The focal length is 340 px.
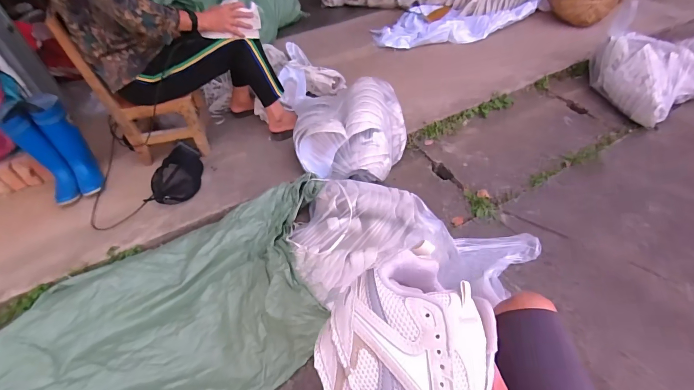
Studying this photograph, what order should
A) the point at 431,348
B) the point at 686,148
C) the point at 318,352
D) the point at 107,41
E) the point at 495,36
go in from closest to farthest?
1. the point at 431,348
2. the point at 318,352
3. the point at 107,41
4. the point at 686,148
5. the point at 495,36

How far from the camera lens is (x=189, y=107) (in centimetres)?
124.6

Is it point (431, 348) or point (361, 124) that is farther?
point (361, 124)

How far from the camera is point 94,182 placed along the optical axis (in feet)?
4.31

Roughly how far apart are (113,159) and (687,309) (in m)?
1.95

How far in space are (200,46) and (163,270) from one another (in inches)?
28.12

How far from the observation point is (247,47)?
3.953ft

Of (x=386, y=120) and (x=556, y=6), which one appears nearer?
(x=386, y=120)

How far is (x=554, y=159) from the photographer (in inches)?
55.12

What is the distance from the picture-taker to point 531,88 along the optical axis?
1.72 meters

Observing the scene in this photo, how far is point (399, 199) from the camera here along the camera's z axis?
1046 millimetres

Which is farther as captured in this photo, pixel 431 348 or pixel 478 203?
pixel 478 203

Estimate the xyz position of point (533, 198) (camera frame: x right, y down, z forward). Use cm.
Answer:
(70.2, 1.2, 128.5)

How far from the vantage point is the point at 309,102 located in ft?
4.42

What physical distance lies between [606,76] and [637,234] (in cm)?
88.7

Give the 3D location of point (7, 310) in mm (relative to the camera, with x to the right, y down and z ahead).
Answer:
(-968, 330, 972)

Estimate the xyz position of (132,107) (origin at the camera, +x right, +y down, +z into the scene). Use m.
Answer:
(-0.747, -0.305, 1.188)

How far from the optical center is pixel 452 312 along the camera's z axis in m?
0.28

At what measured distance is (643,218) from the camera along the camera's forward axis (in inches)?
47.76

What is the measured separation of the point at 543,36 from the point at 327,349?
2.36 m

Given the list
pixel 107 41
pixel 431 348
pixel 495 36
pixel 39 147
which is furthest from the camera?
pixel 495 36

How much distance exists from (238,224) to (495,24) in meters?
1.88

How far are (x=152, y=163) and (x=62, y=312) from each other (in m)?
0.65
